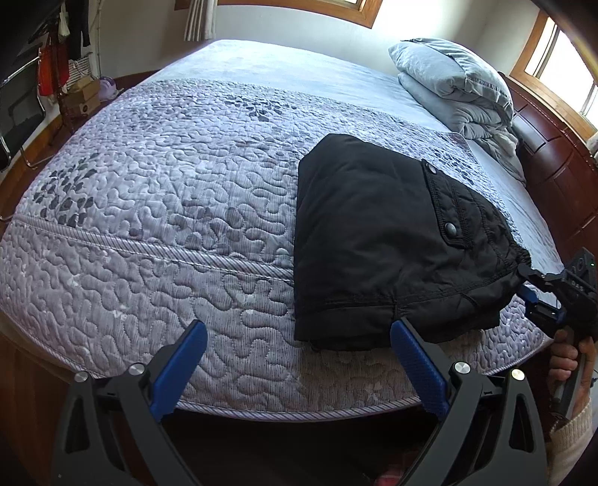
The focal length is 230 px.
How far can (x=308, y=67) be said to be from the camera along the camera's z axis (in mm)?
823

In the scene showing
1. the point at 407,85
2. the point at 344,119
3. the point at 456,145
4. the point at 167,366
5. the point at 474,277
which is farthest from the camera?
the point at 407,85

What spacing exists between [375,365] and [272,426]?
0.411ft

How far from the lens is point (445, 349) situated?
247 mm

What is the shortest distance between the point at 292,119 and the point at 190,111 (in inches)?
9.33

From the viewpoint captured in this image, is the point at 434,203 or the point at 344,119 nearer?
the point at 434,203

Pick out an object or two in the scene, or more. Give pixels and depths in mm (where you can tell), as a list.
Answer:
- wooden headboard (553, 164)
- black pants (389, 246): 184 mm
- quilted bed (168, 209): 250 mm

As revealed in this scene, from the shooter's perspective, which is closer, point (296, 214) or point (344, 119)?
point (296, 214)

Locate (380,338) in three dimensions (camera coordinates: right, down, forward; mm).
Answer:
(63, 66, 160)

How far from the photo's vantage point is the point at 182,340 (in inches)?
3.52

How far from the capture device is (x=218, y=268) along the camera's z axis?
235 millimetres

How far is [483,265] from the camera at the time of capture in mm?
216

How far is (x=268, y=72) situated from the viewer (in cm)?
68.0

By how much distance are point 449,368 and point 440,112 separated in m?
1.215

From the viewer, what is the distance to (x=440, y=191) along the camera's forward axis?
0.235 meters

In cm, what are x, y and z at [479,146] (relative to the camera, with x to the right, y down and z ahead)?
(92.9, -55.2, 80.0)

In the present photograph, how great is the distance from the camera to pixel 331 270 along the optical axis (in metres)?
0.177

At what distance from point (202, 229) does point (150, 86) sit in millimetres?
684
